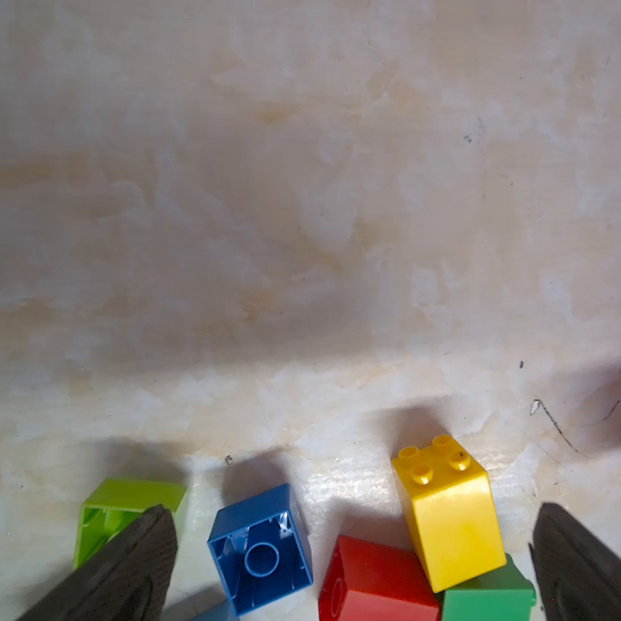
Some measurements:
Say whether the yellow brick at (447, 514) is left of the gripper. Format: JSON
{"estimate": false}
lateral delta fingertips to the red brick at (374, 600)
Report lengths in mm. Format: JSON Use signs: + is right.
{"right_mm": 10}
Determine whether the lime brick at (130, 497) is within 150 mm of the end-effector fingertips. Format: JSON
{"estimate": true}
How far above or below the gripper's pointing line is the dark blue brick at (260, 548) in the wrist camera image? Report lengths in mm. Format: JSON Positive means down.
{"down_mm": 55}
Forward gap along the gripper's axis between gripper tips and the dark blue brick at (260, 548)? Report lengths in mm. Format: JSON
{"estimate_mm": 32}
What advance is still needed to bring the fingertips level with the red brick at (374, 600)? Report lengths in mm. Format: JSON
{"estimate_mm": 20}
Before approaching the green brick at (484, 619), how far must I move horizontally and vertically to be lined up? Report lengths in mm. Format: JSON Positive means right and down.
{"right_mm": 54, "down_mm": 81}
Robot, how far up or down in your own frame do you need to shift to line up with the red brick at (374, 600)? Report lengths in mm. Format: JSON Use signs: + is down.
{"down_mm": 67}
